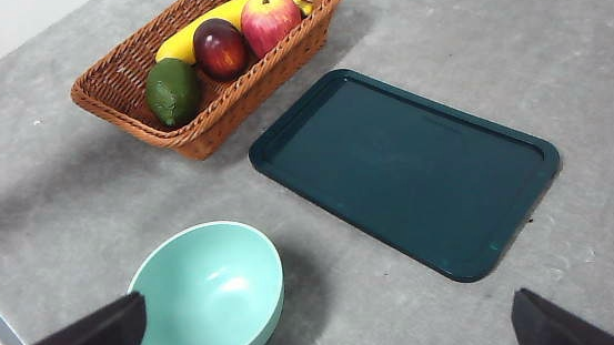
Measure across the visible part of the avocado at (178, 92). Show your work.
Actual span ≈ 5.4 cm
Edge pixels: (146, 92), (200, 92)
Span in pixels = 200 − 146 = 54 px
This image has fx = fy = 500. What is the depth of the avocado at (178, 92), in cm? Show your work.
Depth = focal length × actual span / span in pixels = 500 × 5.4 / 54 = 50.0 cm
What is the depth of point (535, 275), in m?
0.386
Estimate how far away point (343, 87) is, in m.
0.556
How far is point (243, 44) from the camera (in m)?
0.559
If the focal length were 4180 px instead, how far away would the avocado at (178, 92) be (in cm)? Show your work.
Depth = focal length × actual span / span in pixels = 4180 × 5.4 / 54 = 418.0 cm
